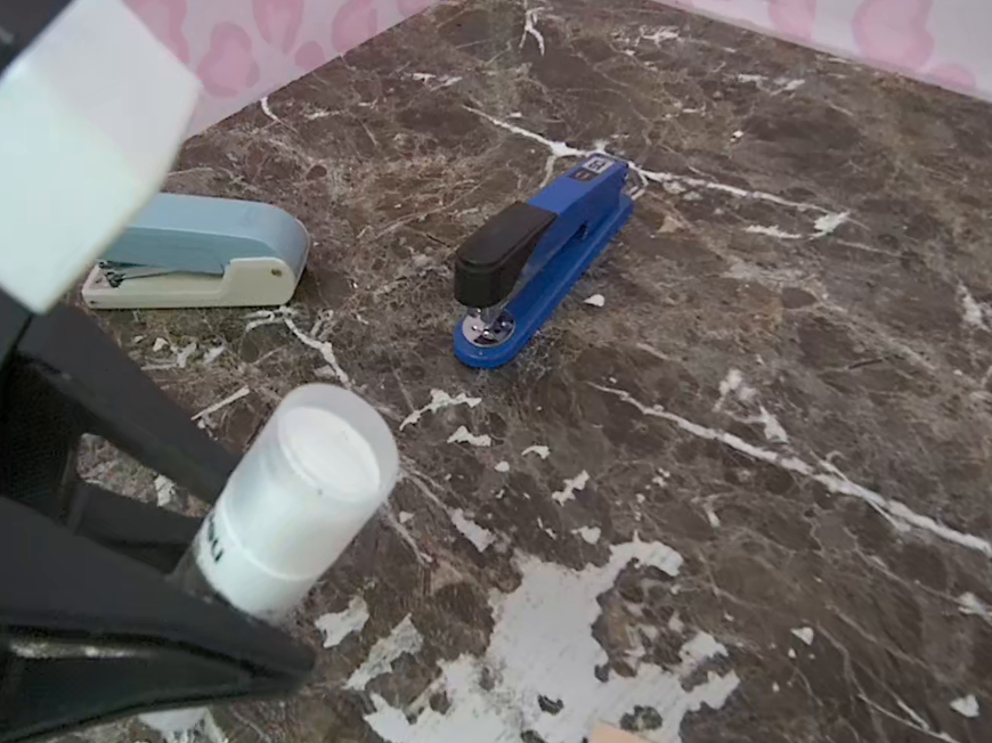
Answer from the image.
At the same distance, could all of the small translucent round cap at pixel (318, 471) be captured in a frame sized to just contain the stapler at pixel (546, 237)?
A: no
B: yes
B
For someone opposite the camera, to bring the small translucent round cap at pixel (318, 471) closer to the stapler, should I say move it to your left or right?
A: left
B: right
A
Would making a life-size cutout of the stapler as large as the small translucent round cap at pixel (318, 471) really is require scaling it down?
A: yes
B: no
A
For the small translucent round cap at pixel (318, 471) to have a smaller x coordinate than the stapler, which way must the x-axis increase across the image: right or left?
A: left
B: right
B
